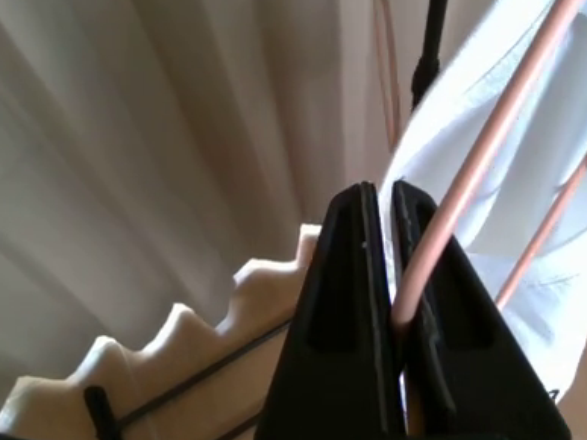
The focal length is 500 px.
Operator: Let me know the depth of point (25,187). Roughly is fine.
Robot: Approximately 75cm.
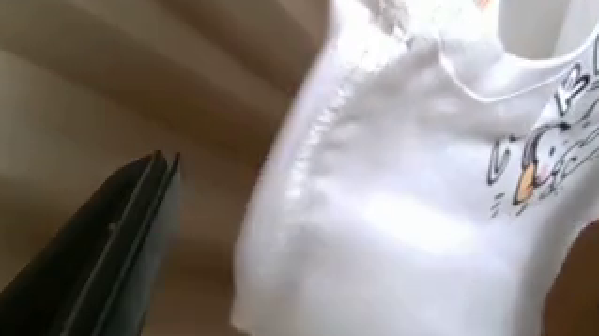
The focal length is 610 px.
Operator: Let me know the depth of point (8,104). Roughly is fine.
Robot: Approximately 68cm.
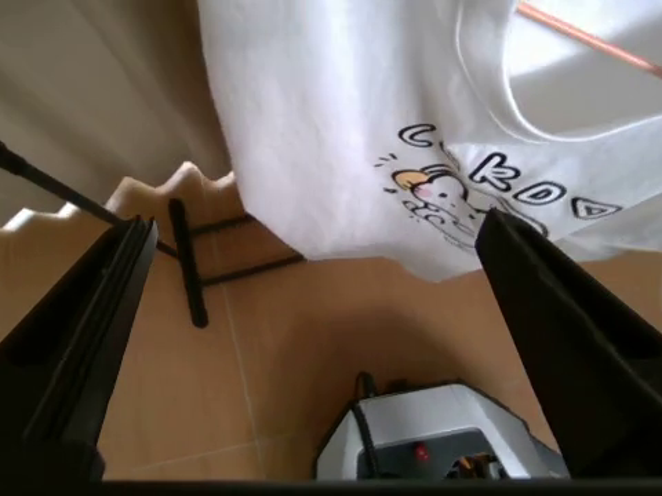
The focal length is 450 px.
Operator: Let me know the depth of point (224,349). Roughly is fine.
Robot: Approximately 128cm.
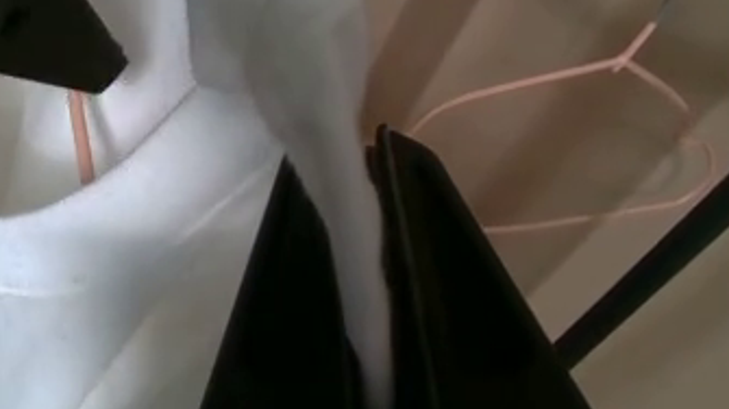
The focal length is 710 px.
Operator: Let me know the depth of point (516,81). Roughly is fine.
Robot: Approximately 63cm.
